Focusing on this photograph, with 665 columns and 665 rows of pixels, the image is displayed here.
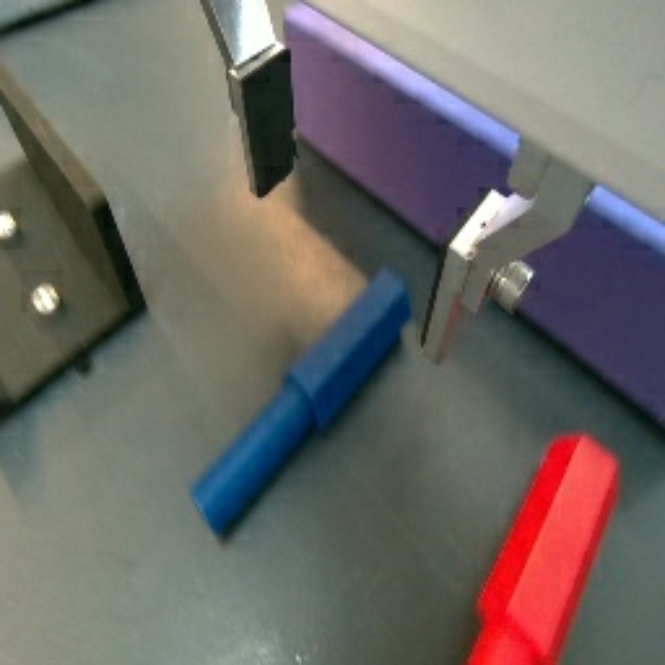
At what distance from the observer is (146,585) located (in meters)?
0.130

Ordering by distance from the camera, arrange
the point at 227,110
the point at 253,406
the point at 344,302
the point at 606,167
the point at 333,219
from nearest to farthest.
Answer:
the point at 606,167
the point at 253,406
the point at 344,302
the point at 333,219
the point at 227,110

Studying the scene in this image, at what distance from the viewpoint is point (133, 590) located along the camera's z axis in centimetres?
12.9

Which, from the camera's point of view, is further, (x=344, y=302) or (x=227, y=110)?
(x=227, y=110)

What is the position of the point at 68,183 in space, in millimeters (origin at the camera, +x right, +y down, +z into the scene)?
(-97, -42, 153)

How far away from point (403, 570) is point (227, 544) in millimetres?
59

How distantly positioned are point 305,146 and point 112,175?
11.2 cm

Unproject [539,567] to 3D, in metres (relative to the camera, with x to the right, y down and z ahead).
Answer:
(0.061, 0.051, 0.115)

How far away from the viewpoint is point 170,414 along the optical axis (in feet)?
0.524

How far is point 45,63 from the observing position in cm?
29.1

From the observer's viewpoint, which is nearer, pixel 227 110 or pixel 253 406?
pixel 253 406

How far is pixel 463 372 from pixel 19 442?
17.7 cm

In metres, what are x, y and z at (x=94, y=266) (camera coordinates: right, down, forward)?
(-0.107, -0.023, 0.187)

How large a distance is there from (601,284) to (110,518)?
188 mm

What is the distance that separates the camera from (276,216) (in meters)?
0.215

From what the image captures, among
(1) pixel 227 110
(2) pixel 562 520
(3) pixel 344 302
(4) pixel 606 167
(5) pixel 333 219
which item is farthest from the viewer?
(1) pixel 227 110

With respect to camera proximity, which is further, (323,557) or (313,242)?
(313,242)

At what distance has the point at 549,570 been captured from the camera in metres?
0.115

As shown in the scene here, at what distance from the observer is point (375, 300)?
6.36 inches

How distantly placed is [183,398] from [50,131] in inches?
3.90

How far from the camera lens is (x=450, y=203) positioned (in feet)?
0.603

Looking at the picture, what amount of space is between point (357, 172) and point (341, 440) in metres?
0.117

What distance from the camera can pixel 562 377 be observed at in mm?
169
